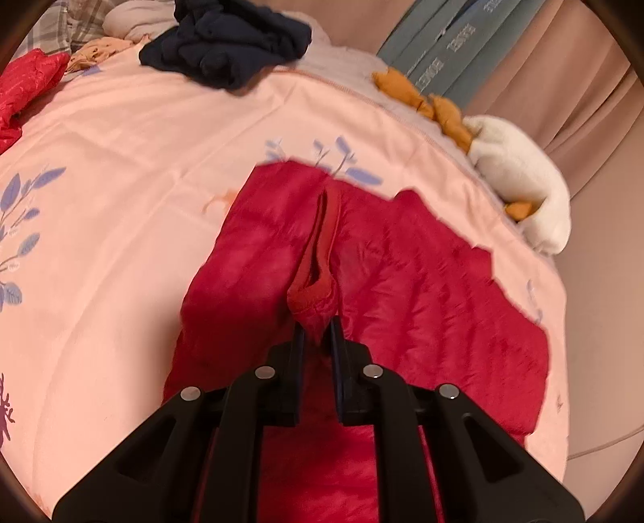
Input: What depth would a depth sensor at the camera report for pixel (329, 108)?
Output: around 40.8 cm
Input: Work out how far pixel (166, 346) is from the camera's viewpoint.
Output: around 12.9 cm
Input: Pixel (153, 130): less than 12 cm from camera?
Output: no
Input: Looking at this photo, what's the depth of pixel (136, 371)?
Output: around 11.2 cm
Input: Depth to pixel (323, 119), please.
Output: around 40.7 cm
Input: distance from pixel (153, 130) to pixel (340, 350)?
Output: around 31.9 cm
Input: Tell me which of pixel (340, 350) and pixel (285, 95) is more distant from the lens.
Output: pixel (285, 95)
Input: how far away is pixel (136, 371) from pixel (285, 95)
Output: around 48.5 cm
